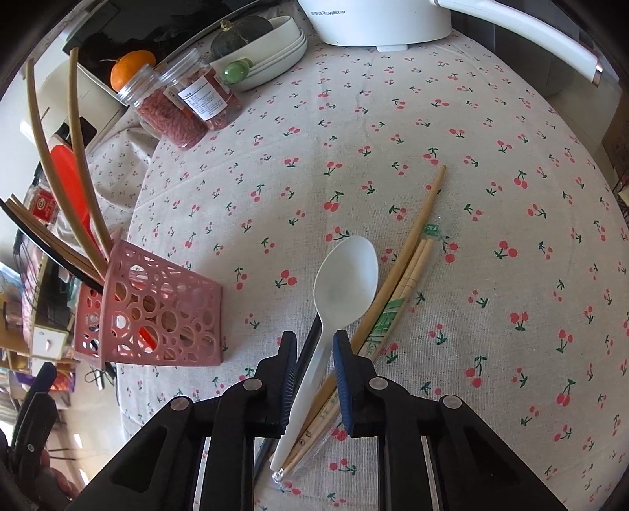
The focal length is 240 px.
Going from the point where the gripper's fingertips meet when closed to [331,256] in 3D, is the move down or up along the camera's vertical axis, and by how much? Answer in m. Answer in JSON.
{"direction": "up", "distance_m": 0.048}

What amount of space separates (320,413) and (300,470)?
1.94 inches

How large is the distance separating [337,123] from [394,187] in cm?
9.3

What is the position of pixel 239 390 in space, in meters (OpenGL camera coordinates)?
(-0.026, -0.039, -0.073)

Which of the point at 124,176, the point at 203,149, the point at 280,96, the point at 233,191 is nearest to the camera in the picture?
the point at 233,191

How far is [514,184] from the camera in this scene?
12.2cm

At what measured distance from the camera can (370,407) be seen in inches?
2.82

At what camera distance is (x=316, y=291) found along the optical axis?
140mm

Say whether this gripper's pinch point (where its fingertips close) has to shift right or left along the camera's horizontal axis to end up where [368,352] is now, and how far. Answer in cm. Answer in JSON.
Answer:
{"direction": "right", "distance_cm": 2.8}

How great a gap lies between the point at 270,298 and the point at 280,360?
2.99 inches

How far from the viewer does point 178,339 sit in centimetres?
13.3

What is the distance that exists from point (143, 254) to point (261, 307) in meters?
0.088

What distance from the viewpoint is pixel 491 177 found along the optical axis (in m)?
0.130

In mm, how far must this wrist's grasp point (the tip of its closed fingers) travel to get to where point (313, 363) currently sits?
14

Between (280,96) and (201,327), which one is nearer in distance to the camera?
(201,327)

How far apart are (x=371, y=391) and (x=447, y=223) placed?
115mm

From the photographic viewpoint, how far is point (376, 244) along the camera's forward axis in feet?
0.492

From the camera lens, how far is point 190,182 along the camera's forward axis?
9.61 inches

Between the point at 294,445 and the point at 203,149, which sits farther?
the point at 203,149

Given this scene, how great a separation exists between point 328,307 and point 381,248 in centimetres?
5.0

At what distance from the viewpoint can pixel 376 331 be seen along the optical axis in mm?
130

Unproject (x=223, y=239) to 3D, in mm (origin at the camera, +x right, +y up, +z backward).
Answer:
(-81, 32, -199)

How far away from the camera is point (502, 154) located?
0.427 feet

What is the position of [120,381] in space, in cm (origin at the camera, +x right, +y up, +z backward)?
(-24.9, -13.4, -21.2)

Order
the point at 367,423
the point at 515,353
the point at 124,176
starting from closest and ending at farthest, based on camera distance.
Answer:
1. the point at 367,423
2. the point at 515,353
3. the point at 124,176

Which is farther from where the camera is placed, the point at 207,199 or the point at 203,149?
the point at 203,149

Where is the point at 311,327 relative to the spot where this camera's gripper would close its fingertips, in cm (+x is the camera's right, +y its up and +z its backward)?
(-0.4, 0.5, -1.7)
